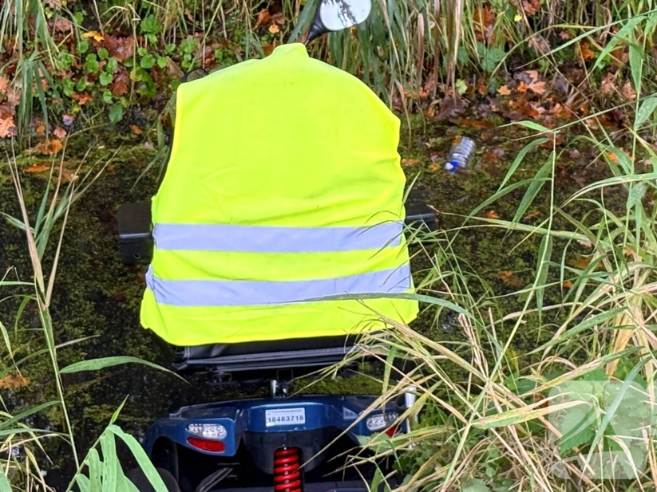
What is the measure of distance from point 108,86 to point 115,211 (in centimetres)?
80

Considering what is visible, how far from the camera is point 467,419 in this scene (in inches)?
82.1

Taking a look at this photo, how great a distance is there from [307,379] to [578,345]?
1043mm

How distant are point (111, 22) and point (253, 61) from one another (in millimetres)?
2213

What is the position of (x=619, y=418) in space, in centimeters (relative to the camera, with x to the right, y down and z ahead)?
(67, 40, 180)

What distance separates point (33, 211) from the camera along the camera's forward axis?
10.9 ft

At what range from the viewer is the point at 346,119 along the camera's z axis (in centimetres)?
202

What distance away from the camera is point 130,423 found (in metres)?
2.79

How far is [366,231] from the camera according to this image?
212cm

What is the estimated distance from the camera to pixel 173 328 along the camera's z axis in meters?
1.99

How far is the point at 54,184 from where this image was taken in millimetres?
3486

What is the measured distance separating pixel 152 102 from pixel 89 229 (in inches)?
34.0

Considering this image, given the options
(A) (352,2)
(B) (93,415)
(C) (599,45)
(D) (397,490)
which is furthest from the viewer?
(C) (599,45)

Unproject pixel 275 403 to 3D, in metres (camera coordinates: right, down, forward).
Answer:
(-0.15, 0.44, 2.17)

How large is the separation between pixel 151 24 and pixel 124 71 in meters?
0.27

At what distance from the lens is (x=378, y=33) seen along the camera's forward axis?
3.34 m

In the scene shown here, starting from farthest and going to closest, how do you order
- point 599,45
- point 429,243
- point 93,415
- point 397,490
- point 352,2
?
point 599,45
point 429,243
point 93,415
point 352,2
point 397,490

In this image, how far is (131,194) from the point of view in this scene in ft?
11.4

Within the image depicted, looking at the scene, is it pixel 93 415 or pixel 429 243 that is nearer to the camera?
pixel 93 415

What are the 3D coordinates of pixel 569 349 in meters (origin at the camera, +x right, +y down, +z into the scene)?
(0.81, 0.35, 2.62)

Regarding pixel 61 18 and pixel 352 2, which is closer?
pixel 352 2

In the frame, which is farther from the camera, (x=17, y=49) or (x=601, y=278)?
(x=17, y=49)

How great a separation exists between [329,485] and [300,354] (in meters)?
0.43
